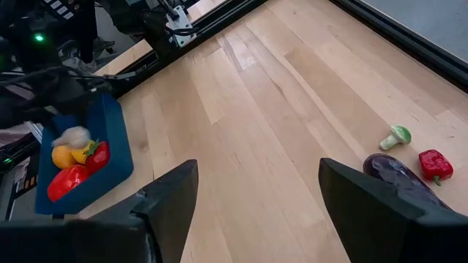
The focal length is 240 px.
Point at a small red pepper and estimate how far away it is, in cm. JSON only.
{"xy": [435, 164], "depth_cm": 26.6}
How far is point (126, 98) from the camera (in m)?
0.620
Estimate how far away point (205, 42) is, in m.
0.602
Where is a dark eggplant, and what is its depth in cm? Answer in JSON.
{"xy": [399, 179], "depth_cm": 26.1}
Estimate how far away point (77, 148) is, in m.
0.483
